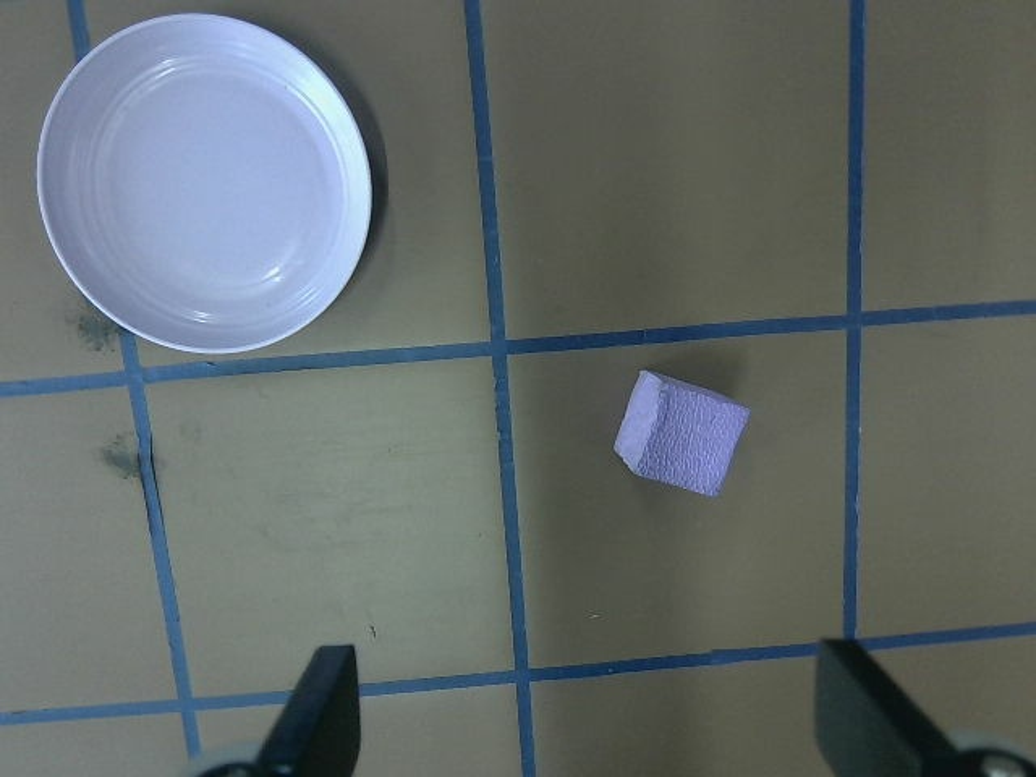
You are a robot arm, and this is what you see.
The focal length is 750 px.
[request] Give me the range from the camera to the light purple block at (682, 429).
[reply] 44.9 cm.
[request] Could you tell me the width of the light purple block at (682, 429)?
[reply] 7.3 cm.
